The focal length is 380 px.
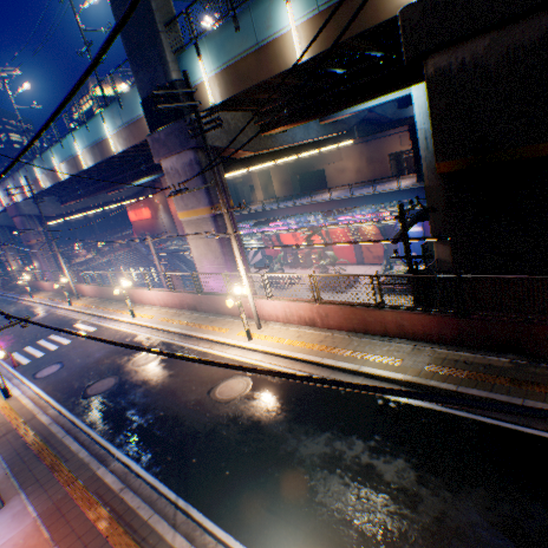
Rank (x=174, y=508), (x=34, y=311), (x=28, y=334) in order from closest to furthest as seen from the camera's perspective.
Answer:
(x=174, y=508), (x=28, y=334), (x=34, y=311)

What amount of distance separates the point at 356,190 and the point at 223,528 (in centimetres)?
4855

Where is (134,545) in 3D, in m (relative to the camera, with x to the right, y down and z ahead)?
(-2.78, 5.37, 7.35)

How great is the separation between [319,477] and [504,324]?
617cm

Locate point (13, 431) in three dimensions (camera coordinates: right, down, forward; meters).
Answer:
(-8.99, 5.44, 12.79)

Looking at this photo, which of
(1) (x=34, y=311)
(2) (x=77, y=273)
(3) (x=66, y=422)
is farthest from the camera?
(2) (x=77, y=273)

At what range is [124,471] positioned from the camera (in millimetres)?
9758

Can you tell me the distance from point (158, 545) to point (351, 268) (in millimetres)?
34703

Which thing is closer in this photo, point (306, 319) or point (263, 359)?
point (263, 359)

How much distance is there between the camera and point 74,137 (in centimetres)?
2656

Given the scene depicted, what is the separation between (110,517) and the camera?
321 inches

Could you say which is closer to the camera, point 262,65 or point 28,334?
point 262,65

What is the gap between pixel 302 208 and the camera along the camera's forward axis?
139ft

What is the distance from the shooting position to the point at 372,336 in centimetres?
1283

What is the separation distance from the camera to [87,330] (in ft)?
74.2

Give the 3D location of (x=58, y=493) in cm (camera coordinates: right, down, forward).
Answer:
(-543, 551, 931)

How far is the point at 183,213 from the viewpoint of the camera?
2019 cm

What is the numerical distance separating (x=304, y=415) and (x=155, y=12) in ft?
57.4

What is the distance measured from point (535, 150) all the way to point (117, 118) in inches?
831

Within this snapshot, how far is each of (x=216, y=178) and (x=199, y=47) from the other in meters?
6.48

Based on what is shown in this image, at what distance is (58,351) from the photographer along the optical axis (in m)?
20.3

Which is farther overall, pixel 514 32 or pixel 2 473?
pixel 2 473

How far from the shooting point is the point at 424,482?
7.37 metres
